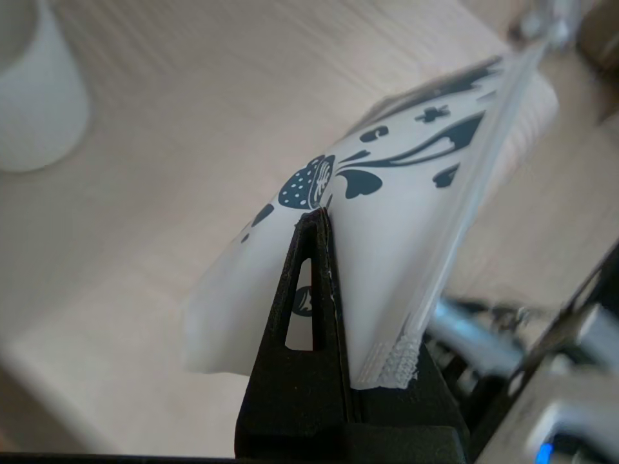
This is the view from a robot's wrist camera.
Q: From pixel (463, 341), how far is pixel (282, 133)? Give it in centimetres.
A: 72.0 cm
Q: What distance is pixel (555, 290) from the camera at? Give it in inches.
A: 49.7 in
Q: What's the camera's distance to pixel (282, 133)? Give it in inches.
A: 13.1 in
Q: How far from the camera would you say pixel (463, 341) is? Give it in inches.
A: 34.9 in
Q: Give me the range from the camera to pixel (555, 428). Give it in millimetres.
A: 499 mm
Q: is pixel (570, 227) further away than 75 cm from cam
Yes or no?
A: yes
